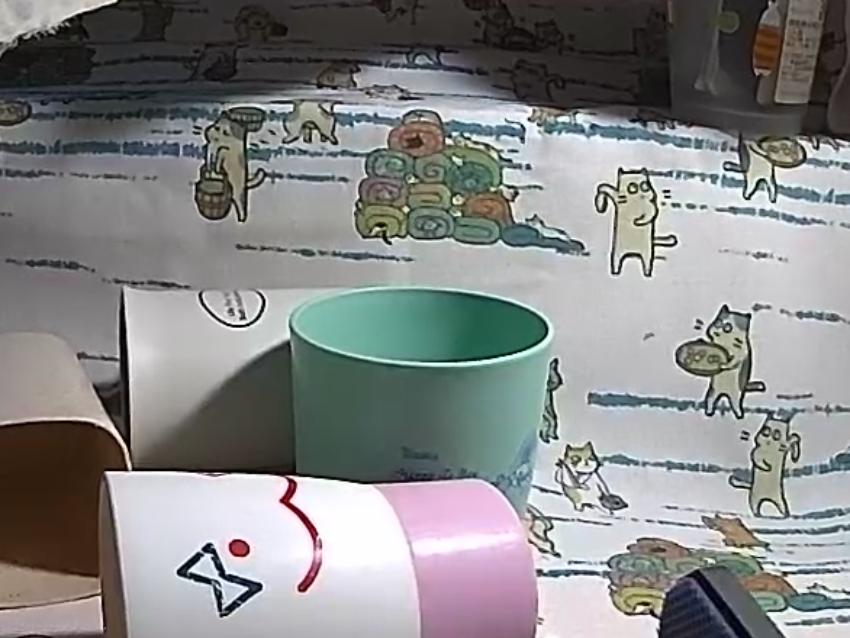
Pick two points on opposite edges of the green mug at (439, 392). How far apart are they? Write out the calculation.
Physical size ≈ 8.4 cm
Edge pixels: (290, 368), (542, 409)
Size in the image = √((542 − 290)² + (409 − 368)²) = 255 px
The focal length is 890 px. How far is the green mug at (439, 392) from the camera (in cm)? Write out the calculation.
Depth = focal length × physical size / size in the image = 890 × 8.4 / 255 = 29.3 cm
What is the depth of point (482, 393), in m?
0.269
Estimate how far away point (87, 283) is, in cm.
44.7
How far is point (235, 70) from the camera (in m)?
0.501
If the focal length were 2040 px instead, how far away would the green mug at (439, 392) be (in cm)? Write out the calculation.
Depth = focal length × physical size / size in the image = 2040 × 8.4 / 255 = 67.2 cm
